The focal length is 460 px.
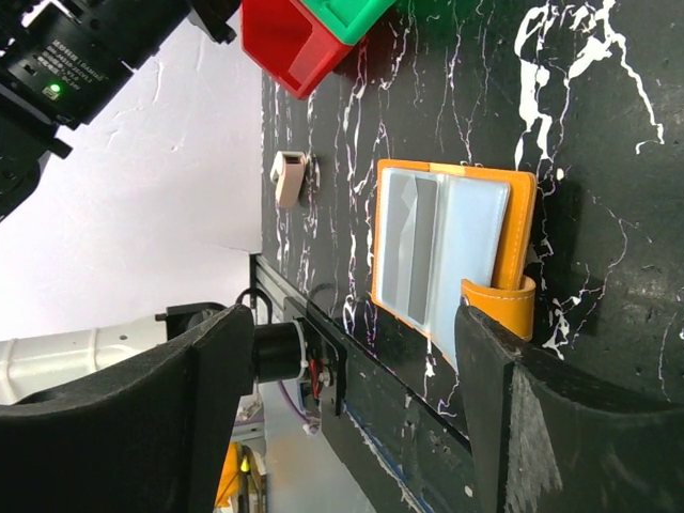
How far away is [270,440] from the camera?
74.4 centimetres

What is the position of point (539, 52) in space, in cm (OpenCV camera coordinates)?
(8.4, -8.7, 19.1)

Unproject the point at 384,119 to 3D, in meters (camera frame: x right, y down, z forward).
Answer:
(0.031, -0.098, 0.331)

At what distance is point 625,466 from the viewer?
51 mm

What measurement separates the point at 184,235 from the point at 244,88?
0.244m

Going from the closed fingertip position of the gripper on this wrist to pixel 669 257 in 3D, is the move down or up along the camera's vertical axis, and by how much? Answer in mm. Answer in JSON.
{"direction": "up", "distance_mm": 19}

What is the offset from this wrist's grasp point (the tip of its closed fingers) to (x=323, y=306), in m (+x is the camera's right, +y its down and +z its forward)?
(-0.021, 0.031, 0.324)

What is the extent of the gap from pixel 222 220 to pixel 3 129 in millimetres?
461

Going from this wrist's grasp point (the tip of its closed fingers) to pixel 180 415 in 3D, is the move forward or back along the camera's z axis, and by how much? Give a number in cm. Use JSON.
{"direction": "back", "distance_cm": 5.3}

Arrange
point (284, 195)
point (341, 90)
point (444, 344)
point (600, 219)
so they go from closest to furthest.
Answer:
point (600, 219) → point (444, 344) → point (341, 90) → point (284, 195)

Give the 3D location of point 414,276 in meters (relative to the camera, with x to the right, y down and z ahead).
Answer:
(0.044, 0.012, 0.279)

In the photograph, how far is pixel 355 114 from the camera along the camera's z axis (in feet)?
1.239

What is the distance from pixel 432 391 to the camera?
0.922 ft

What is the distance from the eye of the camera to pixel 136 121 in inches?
26.81

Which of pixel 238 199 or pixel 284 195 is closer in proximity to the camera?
pixel 284 195

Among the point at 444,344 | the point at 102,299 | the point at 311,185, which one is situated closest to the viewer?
the point at 444,344

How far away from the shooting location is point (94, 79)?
11.88 inches

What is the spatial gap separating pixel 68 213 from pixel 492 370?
2.347 feet

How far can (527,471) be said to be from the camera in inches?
3.13

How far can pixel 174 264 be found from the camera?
741 mm

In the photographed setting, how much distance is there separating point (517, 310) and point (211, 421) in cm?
11.8

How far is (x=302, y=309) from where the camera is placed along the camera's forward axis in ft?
1.796

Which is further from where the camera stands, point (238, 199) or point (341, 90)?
point (238, 199)

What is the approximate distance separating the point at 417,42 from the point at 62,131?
566 millimetres

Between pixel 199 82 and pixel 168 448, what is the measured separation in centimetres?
69.6

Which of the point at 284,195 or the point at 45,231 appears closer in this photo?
the point at 284,195

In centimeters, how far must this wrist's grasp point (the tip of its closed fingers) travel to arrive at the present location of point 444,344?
11.1
